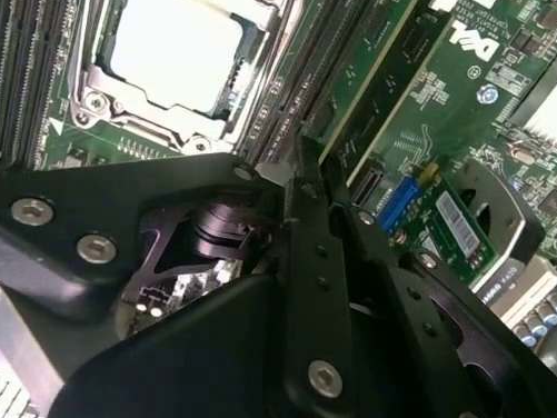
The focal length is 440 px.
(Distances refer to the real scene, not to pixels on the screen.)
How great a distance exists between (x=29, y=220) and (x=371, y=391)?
0.211 feet

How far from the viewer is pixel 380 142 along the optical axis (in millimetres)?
190

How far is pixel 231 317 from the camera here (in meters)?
0.078

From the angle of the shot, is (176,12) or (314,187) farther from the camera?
(176,12)

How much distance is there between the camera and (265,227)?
120 mm

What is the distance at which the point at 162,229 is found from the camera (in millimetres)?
101

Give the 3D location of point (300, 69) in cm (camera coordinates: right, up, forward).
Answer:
(0.9, 5.5, 17.2)

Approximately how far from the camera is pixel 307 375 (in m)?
0.066

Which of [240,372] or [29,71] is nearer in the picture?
[240,372]

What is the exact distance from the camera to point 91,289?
0.069 m

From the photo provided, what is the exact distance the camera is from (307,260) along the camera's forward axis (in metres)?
0.091

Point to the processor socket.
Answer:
(175, 33)

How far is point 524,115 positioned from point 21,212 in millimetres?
181

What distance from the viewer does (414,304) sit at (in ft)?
0.304

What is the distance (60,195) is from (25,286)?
0.018 metres

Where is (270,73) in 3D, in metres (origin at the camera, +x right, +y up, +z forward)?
(-0.003, 0.054, 0.173)

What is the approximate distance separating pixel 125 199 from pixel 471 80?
148 mm

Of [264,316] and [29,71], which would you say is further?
[29,71]

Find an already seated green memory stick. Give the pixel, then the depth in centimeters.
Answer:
(369, 68), 15.3 centimeters
